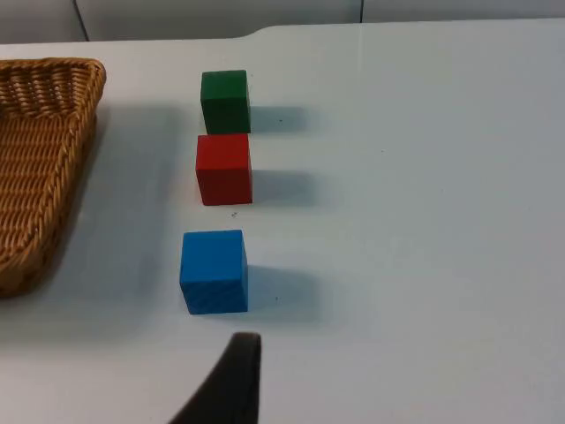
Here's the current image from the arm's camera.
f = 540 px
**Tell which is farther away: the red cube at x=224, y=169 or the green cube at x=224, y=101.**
The green cube

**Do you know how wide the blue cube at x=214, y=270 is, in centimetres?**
5.0 centimetres

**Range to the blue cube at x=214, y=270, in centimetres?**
41.6 centimetres

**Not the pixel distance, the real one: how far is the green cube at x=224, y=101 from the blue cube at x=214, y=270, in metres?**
0.225 metres

